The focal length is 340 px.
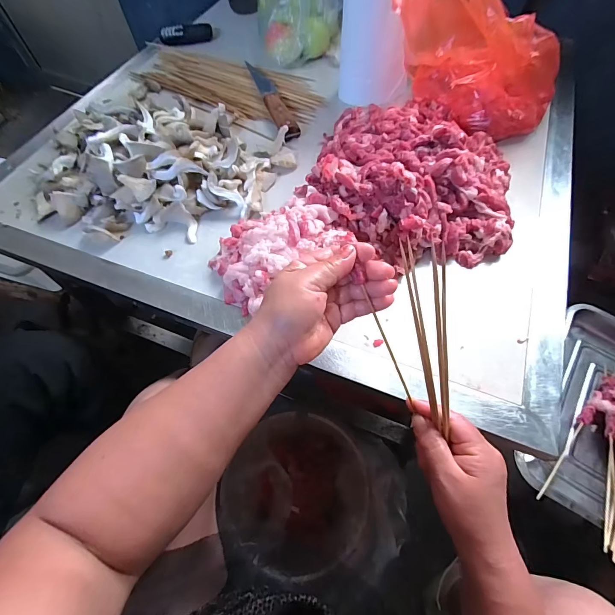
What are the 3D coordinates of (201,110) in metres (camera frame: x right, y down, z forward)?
(-0.187, -0.347, 0.594)

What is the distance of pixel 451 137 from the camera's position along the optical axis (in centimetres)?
42.3

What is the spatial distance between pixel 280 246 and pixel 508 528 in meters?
0.345

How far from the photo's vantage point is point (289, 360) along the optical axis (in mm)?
290

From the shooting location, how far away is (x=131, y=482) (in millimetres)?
234

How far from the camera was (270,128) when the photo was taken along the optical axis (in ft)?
1.912

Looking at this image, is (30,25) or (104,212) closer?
(104,212)

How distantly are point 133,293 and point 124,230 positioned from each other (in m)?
0.107

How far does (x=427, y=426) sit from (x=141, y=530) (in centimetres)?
24.7

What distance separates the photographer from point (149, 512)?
240mm

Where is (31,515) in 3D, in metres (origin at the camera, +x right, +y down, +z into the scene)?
(-0.190, 0.144, 0.232)

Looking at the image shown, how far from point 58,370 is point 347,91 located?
2.049ft

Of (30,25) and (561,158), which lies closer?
(561,158)

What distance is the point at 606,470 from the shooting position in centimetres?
47.2

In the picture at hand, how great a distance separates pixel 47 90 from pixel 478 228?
79.63 inches

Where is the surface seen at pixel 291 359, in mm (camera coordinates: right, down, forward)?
(-14, 45, 290)

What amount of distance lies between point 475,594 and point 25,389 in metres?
0.508

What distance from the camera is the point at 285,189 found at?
519 mm

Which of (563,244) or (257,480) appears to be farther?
(257,480)

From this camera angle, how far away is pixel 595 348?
58.1cm

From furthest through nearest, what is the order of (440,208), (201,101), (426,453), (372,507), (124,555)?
(201,101)
(372,507)
(440,208)
(426,453)
(124,555)

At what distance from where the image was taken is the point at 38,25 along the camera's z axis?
137.0 cm

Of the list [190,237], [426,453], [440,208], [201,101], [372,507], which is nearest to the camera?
[426,453]
